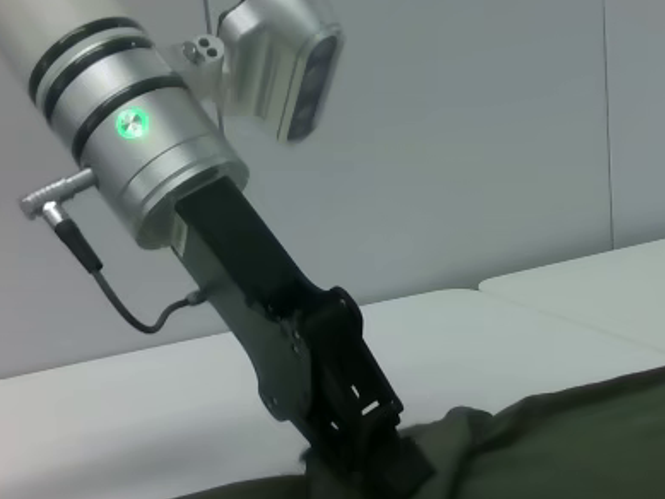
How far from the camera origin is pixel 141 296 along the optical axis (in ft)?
2.682

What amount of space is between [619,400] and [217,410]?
0.822 ft

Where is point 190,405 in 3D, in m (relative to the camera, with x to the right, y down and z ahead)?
(-0.092, 0.102, 0.682)

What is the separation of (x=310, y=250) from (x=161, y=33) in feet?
0.704

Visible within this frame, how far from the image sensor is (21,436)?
656 mm

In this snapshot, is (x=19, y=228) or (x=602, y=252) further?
(x=602, y=252)

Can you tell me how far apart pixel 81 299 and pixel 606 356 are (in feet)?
1.275

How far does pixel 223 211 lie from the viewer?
437 millimetres

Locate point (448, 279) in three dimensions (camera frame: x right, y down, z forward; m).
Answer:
(0.106, 0.027, 0.936)

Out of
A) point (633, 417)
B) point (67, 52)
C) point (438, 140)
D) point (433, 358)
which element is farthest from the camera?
point (438, 140)

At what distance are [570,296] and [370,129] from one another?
219mm

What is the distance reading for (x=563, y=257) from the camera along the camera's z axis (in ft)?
3.239

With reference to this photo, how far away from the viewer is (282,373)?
0.443 metres

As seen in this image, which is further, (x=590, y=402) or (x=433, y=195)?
(x=433, y=195)

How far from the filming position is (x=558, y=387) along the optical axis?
0.650m

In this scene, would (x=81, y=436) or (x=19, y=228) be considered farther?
(x=19, y=228)

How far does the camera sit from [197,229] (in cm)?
43.1

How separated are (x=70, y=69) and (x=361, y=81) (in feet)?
1.450

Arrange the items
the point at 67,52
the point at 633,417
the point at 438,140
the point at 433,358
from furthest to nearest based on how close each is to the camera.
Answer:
the point at 438,140, the point at 433,358, the point at 633,417, the point at 67,52

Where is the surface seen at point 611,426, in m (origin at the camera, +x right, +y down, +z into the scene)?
(0.153, 0.097, 0.565)

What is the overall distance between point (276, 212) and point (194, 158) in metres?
0.415

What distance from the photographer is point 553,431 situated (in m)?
0.564

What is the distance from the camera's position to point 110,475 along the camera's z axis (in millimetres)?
584
